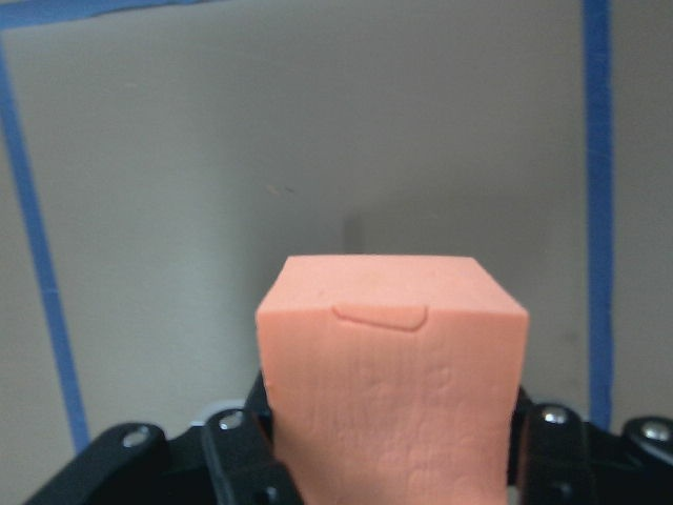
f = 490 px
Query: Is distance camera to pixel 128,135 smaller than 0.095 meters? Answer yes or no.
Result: No.
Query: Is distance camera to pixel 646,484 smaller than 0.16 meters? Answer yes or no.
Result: Yes.
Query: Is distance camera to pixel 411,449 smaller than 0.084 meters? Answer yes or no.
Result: No.
